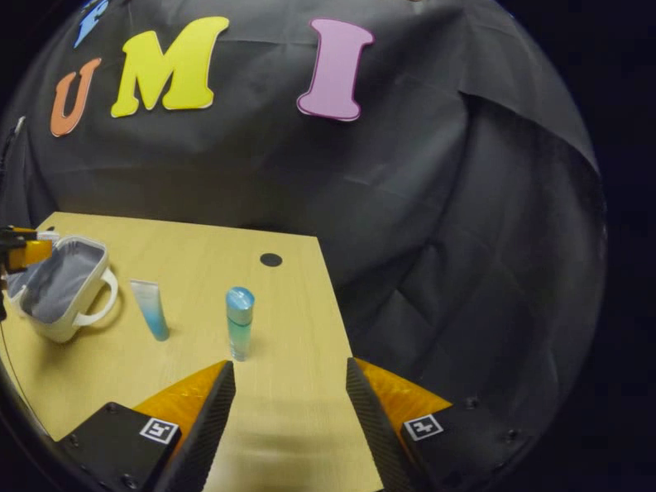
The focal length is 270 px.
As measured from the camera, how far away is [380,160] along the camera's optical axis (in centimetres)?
75.7

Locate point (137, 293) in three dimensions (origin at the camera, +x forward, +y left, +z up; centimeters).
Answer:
(29.7, 27.4, -8.0)

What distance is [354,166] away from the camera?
74.5 centimetres

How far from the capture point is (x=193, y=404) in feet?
0.27

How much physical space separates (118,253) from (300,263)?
0.52m

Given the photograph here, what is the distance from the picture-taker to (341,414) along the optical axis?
35.2cm

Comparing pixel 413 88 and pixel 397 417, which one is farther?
pixel 413 88

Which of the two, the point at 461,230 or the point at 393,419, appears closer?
the point at 393,419

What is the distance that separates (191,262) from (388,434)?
2.088ft

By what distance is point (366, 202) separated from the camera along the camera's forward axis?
2.749 feet

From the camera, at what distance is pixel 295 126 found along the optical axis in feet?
2.02

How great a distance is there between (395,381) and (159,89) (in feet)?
2.66

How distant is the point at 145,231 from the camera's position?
636 mm

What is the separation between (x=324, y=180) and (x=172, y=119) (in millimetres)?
488

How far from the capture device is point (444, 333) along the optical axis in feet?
3.15

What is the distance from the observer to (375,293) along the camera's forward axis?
3.721ft

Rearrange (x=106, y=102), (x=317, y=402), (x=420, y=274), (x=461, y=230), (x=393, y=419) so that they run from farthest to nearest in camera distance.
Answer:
(x=420, y=274), (x=461, y=230), (x=106, y=102), (x=317, y=402), (x=393, y=419)

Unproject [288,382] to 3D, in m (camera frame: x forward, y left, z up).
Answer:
(0.389, 0.061, -0.269)

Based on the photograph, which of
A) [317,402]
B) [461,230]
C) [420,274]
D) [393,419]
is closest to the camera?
[393,419]

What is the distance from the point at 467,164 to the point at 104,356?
118.8 centimetres

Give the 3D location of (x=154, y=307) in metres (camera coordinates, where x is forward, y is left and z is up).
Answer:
(0.319, 0.261, -0.107)

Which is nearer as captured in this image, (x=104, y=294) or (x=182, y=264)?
(x=104, y=294)

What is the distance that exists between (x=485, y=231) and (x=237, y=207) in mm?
843
